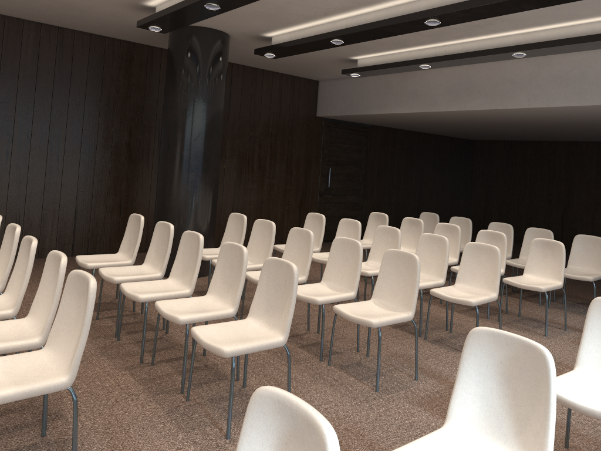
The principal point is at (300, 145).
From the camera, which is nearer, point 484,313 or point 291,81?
point 484,313

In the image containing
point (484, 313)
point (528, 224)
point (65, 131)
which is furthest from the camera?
point (528, 224)

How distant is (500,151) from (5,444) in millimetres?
12160

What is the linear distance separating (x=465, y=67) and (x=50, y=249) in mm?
6356

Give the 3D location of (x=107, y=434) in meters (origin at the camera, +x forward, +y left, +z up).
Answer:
(2.76, 1.04, -1.55)

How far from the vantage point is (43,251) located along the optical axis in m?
6.95

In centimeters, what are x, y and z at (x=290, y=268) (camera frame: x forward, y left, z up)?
(322, 6, -76)

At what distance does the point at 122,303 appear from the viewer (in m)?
4.13

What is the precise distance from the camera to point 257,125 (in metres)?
9.11

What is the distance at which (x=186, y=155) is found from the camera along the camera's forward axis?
6.41m

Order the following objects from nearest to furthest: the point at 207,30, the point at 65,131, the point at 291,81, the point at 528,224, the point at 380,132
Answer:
1. the point at 207,30
2. the point at 65,131
3. the point at 291,81
4. the point at 380,132
5. the point at 528,224

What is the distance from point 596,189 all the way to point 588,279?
6.05 metres

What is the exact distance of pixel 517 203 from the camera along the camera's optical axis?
12367 millimetres

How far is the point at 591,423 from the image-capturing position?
329 centimetres

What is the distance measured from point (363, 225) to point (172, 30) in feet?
21.2

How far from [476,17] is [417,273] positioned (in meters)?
2.30

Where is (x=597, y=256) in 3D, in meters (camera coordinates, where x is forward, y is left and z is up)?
(6.24, -3.60, -1.34)

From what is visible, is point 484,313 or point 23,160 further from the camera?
point 23,160

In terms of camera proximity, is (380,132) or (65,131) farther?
(380,132)

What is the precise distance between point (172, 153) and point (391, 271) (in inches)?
134

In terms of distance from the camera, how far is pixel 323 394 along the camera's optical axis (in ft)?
11.3

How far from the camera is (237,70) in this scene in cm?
883

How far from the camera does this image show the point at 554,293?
258 inches
